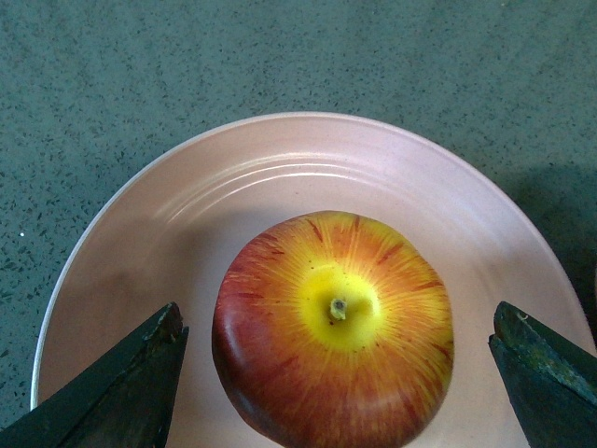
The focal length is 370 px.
Where is the apple located with respect to the camera? Answer as x, y, z in inches, with axes x right, y up, z backward. Answer: [0.3, -1.0, -3.5]
